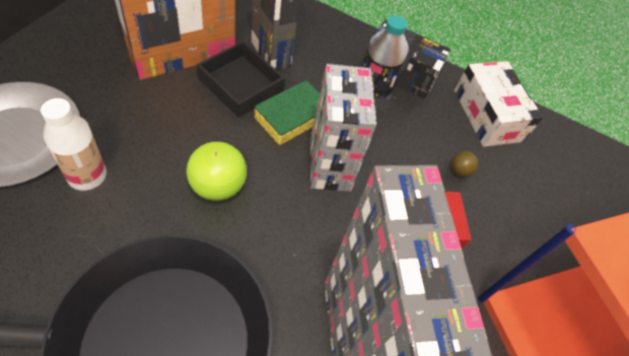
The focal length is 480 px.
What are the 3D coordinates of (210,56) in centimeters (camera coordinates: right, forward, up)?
(-17.6, 80.3, 20.7)

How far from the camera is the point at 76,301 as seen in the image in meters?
0.544

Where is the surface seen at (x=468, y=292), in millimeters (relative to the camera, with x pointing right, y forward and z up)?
(111, 344, -82)

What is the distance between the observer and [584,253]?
0.459 meters

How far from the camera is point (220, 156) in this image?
0.623 metres

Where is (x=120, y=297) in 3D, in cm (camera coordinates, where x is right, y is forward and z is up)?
(-23.4, 57.8, -14.4)

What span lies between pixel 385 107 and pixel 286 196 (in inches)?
9.84

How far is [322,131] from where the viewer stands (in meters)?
0.611

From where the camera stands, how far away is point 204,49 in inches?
30.84

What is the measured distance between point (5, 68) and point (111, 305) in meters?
0.442

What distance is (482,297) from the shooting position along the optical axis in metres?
0.633

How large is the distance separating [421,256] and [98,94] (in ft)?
1.968

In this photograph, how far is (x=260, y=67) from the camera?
2.639ft

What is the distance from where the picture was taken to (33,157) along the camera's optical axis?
0.664 meters

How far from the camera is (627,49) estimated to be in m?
2.227
